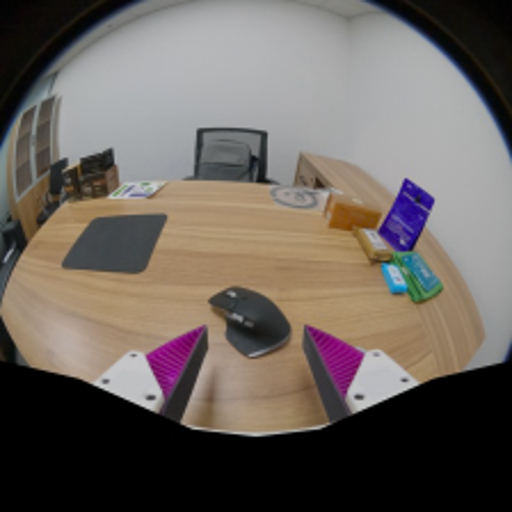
true width of the dark computer mouse @ x=257, y=325 (cm) = 8
the small box @ x=341, y=211–the dark computer mouse @ x=257, y=325 distance (cm) = 38
